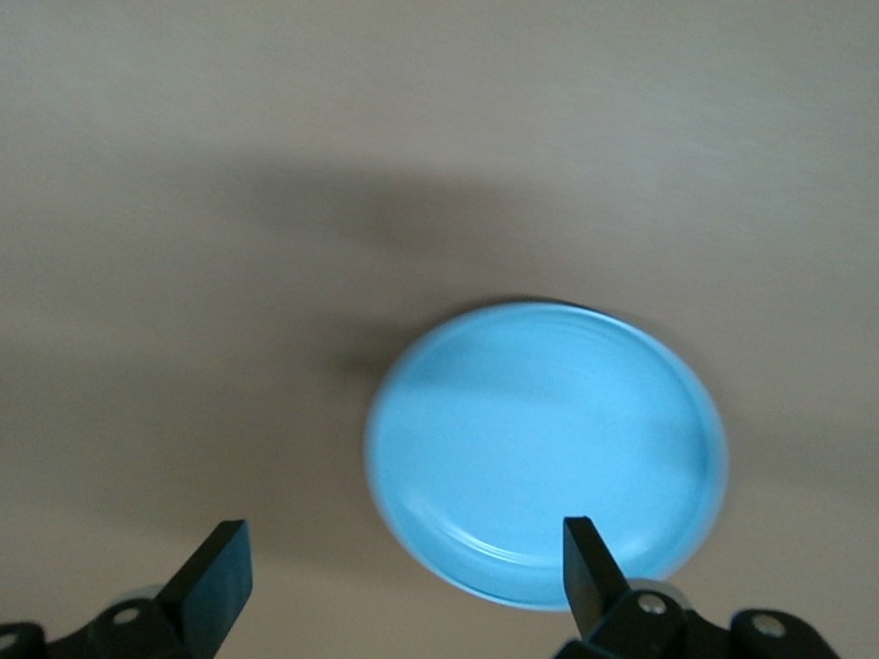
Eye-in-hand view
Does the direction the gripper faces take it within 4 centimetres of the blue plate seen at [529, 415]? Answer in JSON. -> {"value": false}
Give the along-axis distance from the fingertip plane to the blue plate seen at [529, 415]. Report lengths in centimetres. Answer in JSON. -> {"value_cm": 14.8}
